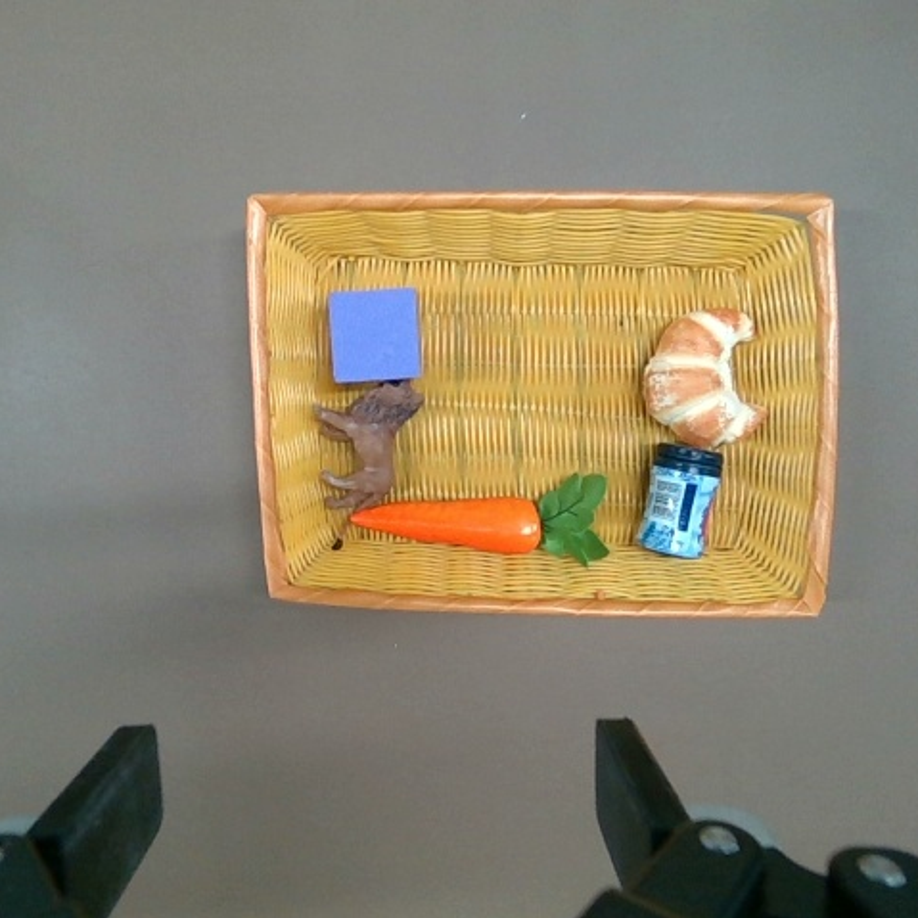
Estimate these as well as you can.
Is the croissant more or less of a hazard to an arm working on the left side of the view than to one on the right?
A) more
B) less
B
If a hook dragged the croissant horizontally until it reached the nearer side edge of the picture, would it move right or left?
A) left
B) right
B
